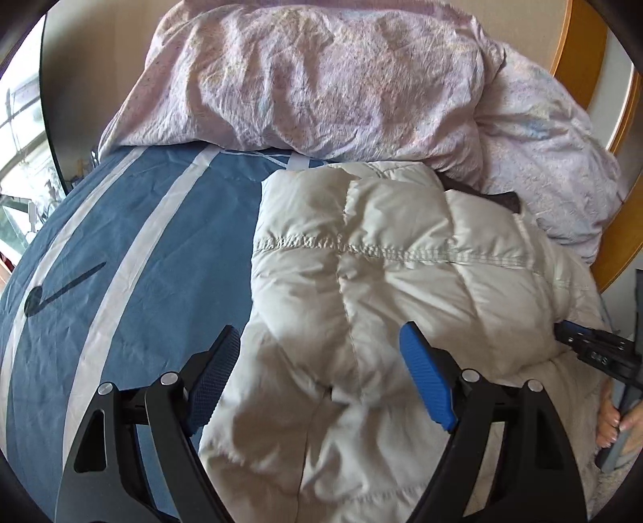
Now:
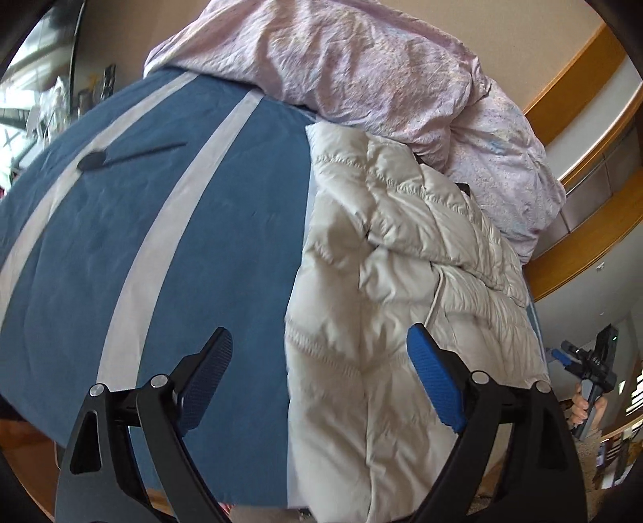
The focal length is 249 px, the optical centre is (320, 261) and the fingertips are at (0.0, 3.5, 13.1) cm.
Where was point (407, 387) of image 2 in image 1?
out of view
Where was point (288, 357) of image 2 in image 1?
out of view
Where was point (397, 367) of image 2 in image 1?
out of view
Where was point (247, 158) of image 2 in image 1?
[172, 263]
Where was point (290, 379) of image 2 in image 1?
out of view
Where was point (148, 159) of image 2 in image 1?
[71, 294]
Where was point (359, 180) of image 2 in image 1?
[321, 276]
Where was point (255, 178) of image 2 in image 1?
[175, 297]
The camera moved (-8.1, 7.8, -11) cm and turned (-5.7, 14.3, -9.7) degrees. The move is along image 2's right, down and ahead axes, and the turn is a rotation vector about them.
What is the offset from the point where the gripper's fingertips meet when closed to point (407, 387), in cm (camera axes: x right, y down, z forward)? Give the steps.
Same point in image 1: out of view, so can't triangulate
Estimated depth ~ 16.1 cm
Right of the camera ~ 6.5 cm
Down from the camera ~ 9.4 cm
From the fingertips = (right, down, depth) - fingertips = (6.5, 9.4, 16.1) - (0.0, 3.5, 13.1) = (6.5, 5.9, 3.0) cm
Between the fingers? no
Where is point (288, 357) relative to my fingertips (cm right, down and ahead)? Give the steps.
Same point in image 1: out of view, so can't triangulate
Estimated depth ~ 15.0 cm
Right of the camera ~ -2.1 cm
Down from the camera ~ 6.1 cm
From the fingertips = (right, down, depth) - fingertips = (-2.1, 6.1, 15.0) - (0.0, 3.5, 13.1) = (-2.1, 2.6, 1.9) cm
Between the fingers? no
